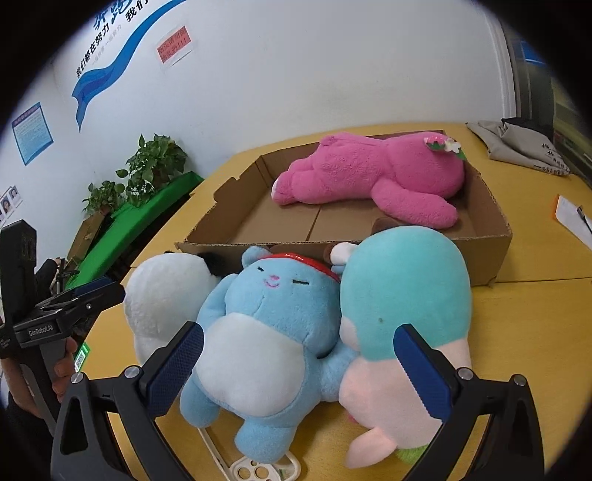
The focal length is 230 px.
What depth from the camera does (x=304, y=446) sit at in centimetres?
15.9

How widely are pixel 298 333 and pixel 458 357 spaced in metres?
0.119

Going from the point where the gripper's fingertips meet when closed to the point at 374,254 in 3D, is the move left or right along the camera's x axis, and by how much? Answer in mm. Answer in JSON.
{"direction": "right", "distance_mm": 51}

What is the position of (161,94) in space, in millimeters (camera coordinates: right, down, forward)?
(-757, -901, 862)

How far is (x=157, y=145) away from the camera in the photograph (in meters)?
1.005

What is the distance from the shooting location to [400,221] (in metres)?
0.320

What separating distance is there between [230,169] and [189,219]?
35.4 cm

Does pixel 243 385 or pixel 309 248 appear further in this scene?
pixel 309 248

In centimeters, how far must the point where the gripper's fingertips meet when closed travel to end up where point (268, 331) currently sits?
4.8

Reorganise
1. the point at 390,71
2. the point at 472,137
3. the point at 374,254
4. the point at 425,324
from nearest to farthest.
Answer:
the point at 425,324 → the point at 374,254 → the point at 472,137 → the point at 390,71

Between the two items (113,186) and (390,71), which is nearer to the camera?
(390,71)

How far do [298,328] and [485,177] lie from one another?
504 mm

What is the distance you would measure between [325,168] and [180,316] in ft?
1.003

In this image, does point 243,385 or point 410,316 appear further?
point 243,385

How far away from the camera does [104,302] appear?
0.130m

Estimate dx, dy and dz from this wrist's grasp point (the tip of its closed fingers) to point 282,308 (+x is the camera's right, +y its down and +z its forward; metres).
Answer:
(-0.012, 0.005, 0.045)

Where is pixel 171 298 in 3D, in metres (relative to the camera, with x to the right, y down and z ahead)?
(-0.140, 0.047, 0.223)

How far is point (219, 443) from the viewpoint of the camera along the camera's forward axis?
175 mm

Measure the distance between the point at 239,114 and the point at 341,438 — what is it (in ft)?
3.819

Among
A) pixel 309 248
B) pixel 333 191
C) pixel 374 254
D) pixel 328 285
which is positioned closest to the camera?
pixel 374 254

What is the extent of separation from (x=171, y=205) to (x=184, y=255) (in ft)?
3.471

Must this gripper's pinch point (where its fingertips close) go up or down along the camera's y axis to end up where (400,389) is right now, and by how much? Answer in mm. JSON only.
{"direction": "down", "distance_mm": 42}

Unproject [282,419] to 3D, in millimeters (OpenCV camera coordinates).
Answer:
(-11, 126, 143)

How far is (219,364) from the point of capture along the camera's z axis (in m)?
0.155

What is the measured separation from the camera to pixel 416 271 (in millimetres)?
123

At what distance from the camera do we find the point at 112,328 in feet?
1.256

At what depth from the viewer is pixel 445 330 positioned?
108 millimetres
